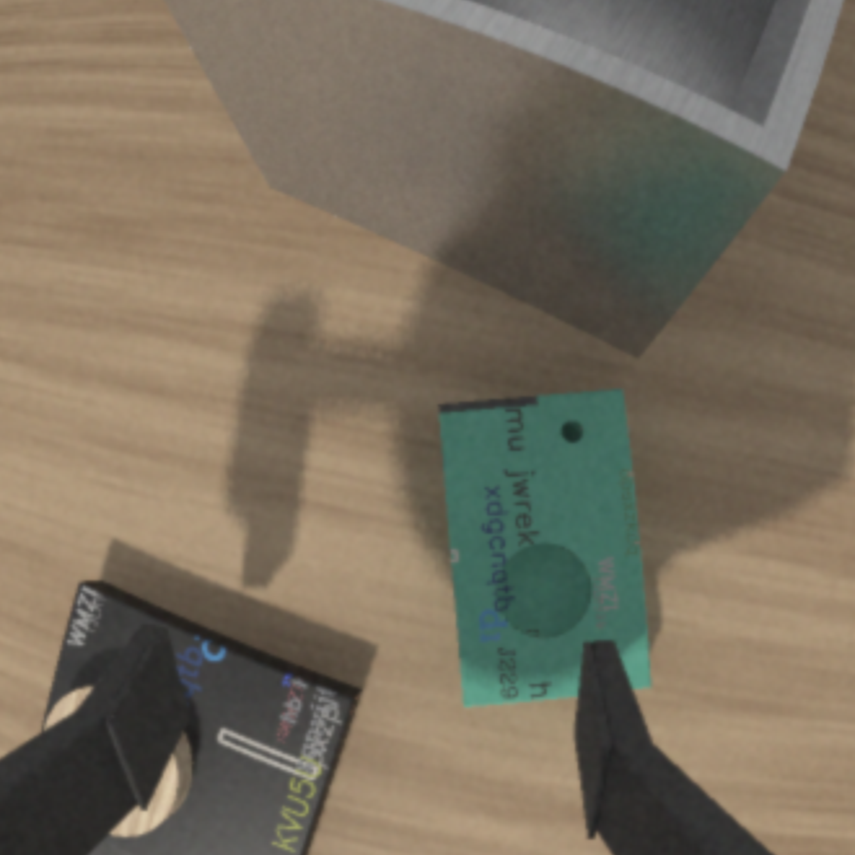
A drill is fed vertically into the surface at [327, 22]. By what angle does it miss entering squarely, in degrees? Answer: 90 deg
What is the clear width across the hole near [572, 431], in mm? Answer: 5 mm
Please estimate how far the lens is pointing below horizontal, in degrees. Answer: 80 deg
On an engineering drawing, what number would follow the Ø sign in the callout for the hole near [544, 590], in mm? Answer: 19 mm
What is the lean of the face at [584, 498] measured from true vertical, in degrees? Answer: 90 deg
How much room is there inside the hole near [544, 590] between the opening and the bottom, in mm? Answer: 5 mm
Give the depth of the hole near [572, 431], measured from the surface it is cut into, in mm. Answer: 6 mm
